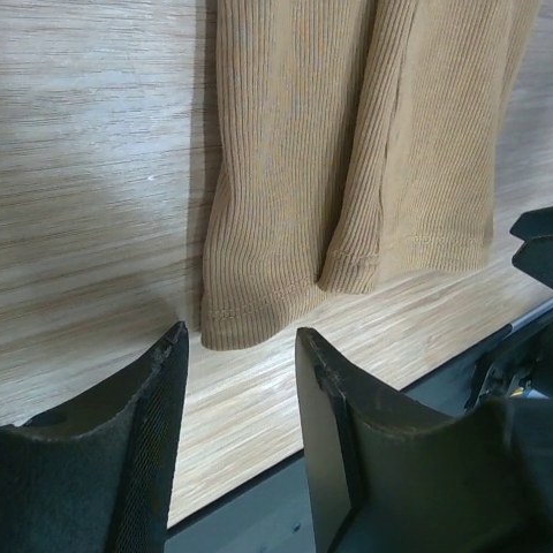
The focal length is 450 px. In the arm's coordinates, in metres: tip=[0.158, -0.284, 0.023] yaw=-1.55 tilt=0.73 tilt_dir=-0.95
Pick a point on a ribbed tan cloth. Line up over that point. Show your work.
Ribbed tan cloth: at (362, 106)
Going straight down, the gripper lands at: (240, 331)
Error right in the picture ≈ 0.047 m
Error up in the picture ≈ 0.068 m
Picture right, in the arm's axes = (cos(yaw), sin(yaw)) = (cos(-1.55), sin(-1.55)) = (0.021, -1.000)
Picture up, in the arm's axes = (-sin(yaw), cos(yaw)) = (1.000, 0.021)
Move = error right × picture right + error up × picture up = 0.047 × (0.021, -1.000) + 0.068 × (1.000, 0.021) = (0.069, -0.046) m
New position = tip + move = (0.158, -0.284) + (0.069, -0.046) = (0.227, -0.330) m
Distance to move = √(0.069² + (-0.046)²) = 0.083 m
Lined up before moving (within 0.02 m)? 0.083 ≥ 0.02, so no
